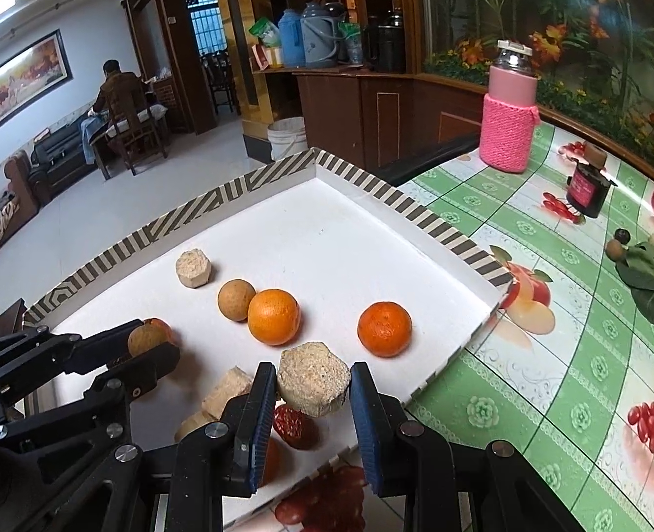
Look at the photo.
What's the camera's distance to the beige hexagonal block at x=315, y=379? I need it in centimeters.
around 11.0 cm
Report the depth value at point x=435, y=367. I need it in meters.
around 0.173 m
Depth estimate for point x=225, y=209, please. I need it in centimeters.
around 26.6 cm
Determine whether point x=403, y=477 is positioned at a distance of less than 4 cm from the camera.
no
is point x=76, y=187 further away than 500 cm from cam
no
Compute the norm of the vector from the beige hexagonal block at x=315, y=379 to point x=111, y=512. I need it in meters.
around 0.086 m
